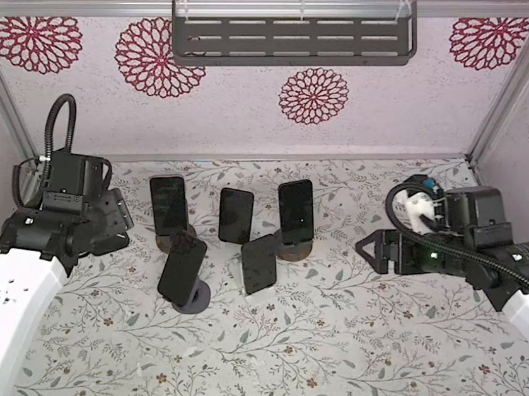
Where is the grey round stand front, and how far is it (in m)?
(200, 296), 0.984 m
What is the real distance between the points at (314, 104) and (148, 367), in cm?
72.6
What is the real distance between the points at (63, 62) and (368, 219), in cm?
79.2
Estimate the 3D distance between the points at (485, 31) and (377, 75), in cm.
23.6
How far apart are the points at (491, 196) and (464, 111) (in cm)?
69.2
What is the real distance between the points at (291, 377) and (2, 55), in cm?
91.8
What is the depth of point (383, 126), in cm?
122.4
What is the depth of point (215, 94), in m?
1.137
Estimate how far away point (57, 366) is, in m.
0.889
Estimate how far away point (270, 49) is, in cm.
95.5
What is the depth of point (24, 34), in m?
1.007
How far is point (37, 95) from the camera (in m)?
1.132
